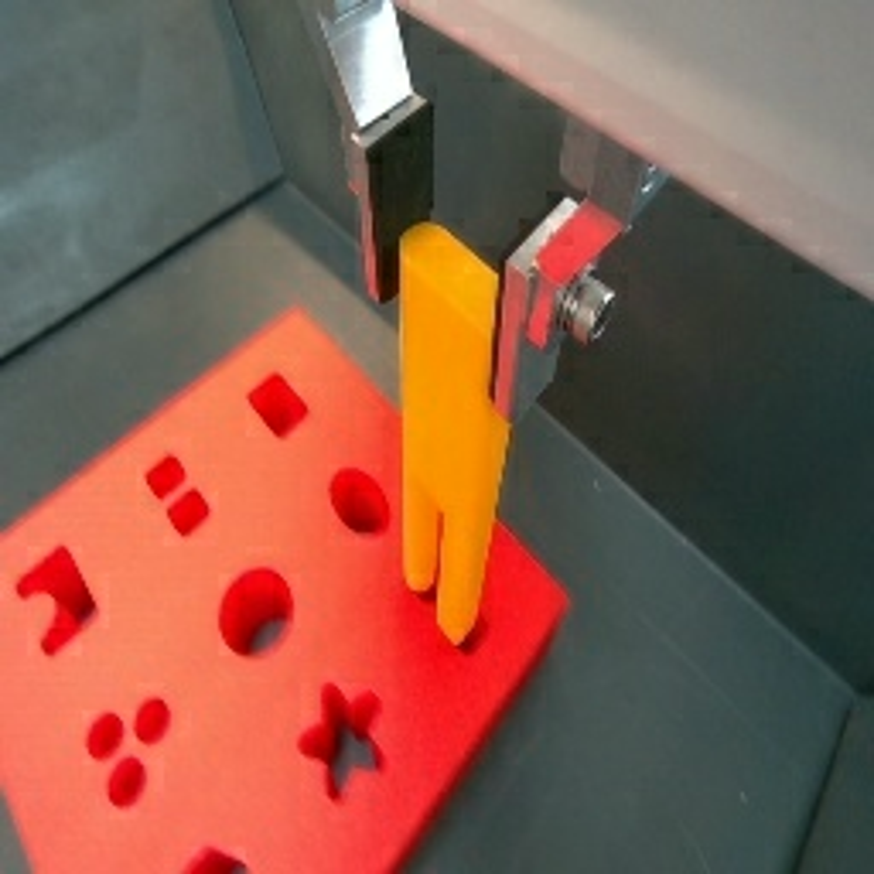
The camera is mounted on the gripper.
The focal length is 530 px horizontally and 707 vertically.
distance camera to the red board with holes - 25.5 centimeters.
